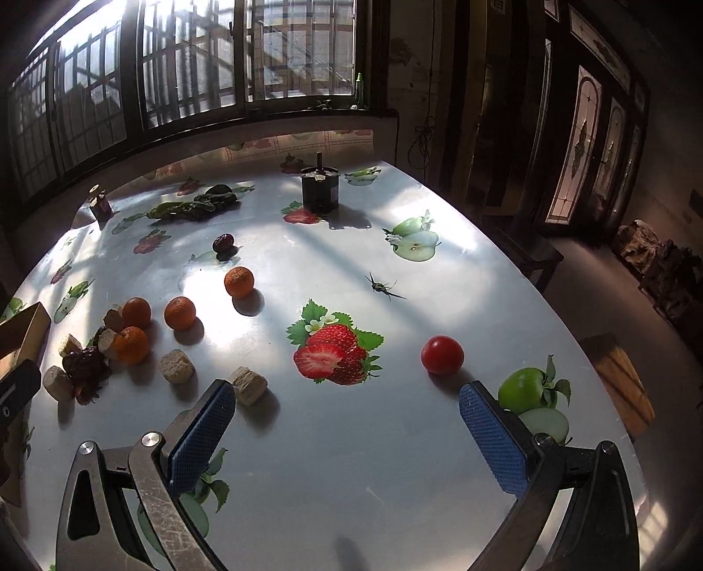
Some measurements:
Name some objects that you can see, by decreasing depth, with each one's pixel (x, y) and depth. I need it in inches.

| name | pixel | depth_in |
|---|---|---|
| green glass bottle | [359, 102] | 42.5 |
| dark green leafy vegetable | [219, 197] | 16.3 |
| dark brown dried fruit | [224, 243] | 12.3 |
| small orange fruit | [239, 282] | 9.6 |
| small orange fruit | [179, 314] | 8.4 |
| small orange fruit | [136, 312] | 8.2 |
| red tomato | [443, 355] | 7.2 |
| small orange fruit | [131, 345] | 7.0 |
| beige cork piece | [175, 366] | 7.0 |
| beige cork piece | [249, 385] | 6.6 |

